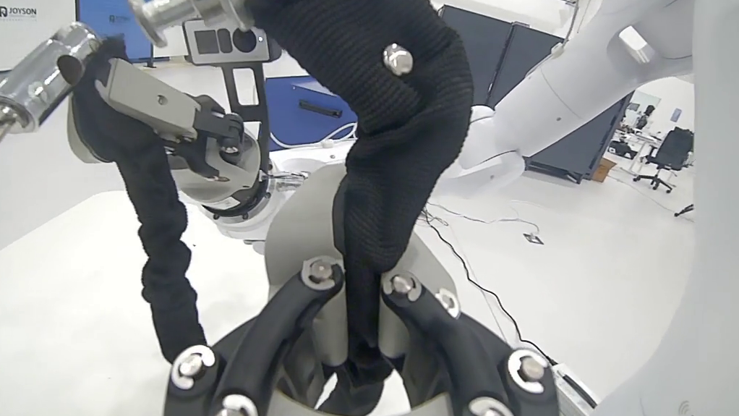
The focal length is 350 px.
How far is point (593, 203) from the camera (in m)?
3.670
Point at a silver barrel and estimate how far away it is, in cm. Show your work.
Pixel: (34, 85)
Endpoints: (24, 58), (63, 97)
Size in pixels = √((63 − 24)² + (97 − 58)²) = 55 px
Physical size ≈ 1.8 cm
Distance from the camera = focal length × physical size / size in pixels = 350 × 1.8 / 55 = 11.5 cm
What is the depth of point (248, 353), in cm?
7.0
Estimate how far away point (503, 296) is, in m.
1.779
